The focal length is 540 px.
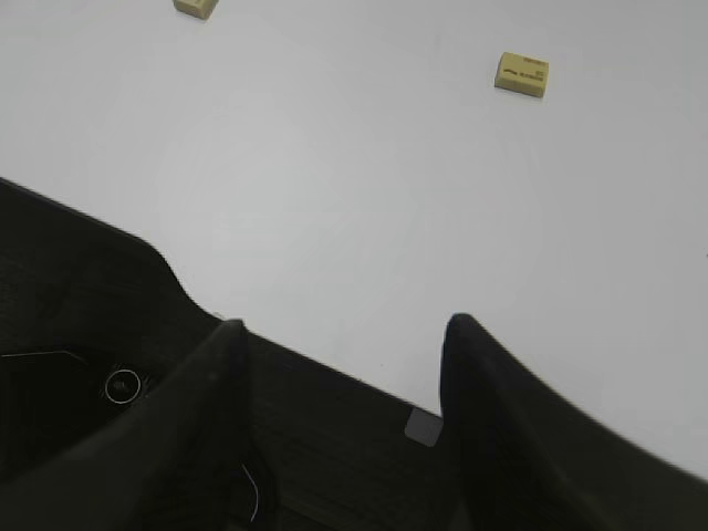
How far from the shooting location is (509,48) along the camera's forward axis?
380 millimetres

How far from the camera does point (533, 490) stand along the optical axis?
71mm

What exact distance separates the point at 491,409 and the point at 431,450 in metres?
0.947

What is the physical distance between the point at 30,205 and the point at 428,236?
0.978m

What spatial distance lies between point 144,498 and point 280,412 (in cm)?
95.2

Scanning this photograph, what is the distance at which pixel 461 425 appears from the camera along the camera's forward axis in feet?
0.350

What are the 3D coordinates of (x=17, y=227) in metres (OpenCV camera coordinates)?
(-0.638, -0.033, 1.030)

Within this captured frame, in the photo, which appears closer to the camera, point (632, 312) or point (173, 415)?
point (173, 415)

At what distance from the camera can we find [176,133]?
0.344 m

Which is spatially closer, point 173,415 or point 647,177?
point 173,415

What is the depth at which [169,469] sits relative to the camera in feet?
0.225

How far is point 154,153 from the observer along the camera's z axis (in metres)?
0.339

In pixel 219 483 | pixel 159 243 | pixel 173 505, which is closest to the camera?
pixel 173 505

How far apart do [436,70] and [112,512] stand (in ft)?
1.164

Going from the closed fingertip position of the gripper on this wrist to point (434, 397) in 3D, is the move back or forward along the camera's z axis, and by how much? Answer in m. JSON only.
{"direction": "forward", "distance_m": 0.184}

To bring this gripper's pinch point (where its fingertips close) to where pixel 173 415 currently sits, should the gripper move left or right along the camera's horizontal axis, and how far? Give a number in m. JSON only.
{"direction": "left", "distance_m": 0.026}

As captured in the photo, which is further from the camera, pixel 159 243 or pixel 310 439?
pixel 310 439

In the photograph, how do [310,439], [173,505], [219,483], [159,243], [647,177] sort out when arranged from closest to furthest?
[173,505] < [219,483] < [159,243] < [647,177] < [310,439]

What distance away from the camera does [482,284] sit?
326 mm

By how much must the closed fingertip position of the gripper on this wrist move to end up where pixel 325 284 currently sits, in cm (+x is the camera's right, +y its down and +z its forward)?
(-1.7, -0.2, 19.9)

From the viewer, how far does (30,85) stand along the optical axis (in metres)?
0.347

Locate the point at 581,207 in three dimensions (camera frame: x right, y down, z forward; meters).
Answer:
(0.142, -0.024, 0.346)

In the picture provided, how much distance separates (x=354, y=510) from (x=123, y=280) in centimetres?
58.2

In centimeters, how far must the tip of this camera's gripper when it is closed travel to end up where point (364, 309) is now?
19.7

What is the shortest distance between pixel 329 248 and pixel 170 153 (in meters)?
0.116

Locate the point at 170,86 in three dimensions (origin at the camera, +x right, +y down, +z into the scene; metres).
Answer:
(-0.120, -0.102, 0.353)

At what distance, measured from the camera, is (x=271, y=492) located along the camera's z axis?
893mm
